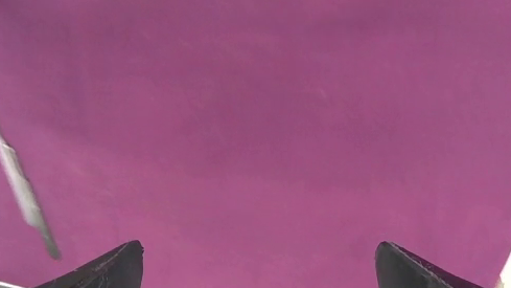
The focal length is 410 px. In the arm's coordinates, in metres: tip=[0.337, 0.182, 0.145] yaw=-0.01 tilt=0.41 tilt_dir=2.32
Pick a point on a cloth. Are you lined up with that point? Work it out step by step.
Cloth: at (261, 109)
Where the gripper would land: (321, 113)
Offset right in the image ≈ -0.039 m
Offset up in the image ≈ -0.001 m
Image right, in the arm's axes = (cos(yaw), sin(yaw)) = (cos(-0.01), sin(-0.01)) = (1.000, -0.010)
Image up, in the arm's axes = (-sin(yaw), cos(yaw)) = (0.010, 1.000)
Move = offset right × image right + offset up × image up = -0.039 × (1.000, -0.010) + (-0.001) × (0.010, 1.000) = (-0.039, -0.001) m
Target = tip + move = (0.337, 0.182) + (-0.039, -0.001) = (0.298, 0.181) m
Distance to move = √((-0.039)² + (-0.001)²) = 0.039 m
Lined up (within 0.02 m)? 0.039 ≥ 0.02, so no
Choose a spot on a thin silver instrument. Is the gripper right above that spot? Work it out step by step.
Thin silver instrument: at (18, 181)
Where the gripper would land: (321, 113)
Offset right in the image ≈ -0.275 m
Offset up in the image ≈ -0.098 m
Image right, in the arm's axes = (cos(yaw), sin(yaw)) = (cos(-0.01), sin(-0.01)) = (1.000, -0.010)
Image up, in the arm's axes = (-sin(yaw), cos(yaw)) = (0.010, 1.000)
Move = offset right × image right + offset up × image up = -0.275 × (1.000, -0.010) + (-0.098) × (0.010, 1.000) = (-0.276, -0.095) m
Target = tip + move = (0.337, 0.182) + (-0.276, -0.095) = (0.061, 0.087) m
Distance to move = √((-0.276)² + (-0.095)²) = 0.292 m
Lined up (within 0.02 m)? 0.292 ≥ 0.02, so no
